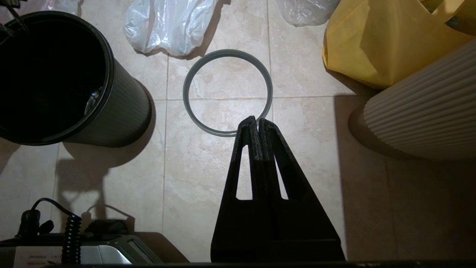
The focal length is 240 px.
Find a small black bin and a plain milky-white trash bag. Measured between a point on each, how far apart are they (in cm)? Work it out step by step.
Small black bin: pixel (63, 75), depth ≈ 54.6 cm
Plain milky-white trash bag: pixel (166, 23), depth ≈ 69.0 cm
Offset in the image plane ≈ 26.8 cm
Depth offset = 69.0 - 54.6 = 14.4 cm
Total distance = √(offset in the image plane² + depth offset²) = √(26.8² + 14.4²) = 30.4 cm
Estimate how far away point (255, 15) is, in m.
0.727
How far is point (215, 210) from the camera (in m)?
0.640
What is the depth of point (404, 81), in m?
0.468
